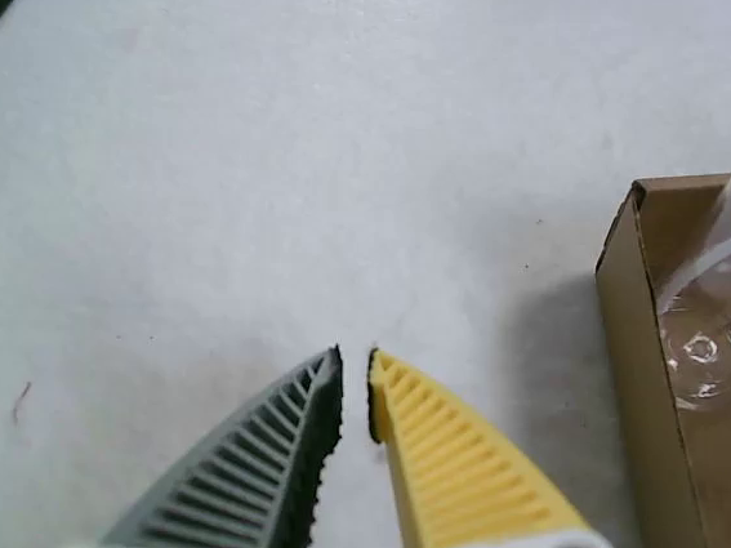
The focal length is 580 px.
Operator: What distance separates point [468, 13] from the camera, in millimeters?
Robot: Approximately 286 mm.
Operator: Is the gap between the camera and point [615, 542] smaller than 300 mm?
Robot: Yes.
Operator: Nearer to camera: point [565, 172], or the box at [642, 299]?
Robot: The box at [642, 299].
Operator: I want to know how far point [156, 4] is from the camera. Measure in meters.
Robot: Approximately 0.313 m.
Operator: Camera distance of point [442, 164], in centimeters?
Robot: Approximately 24.1 cm.
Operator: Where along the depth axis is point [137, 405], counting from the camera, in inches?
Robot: Approximately 7.9 in.
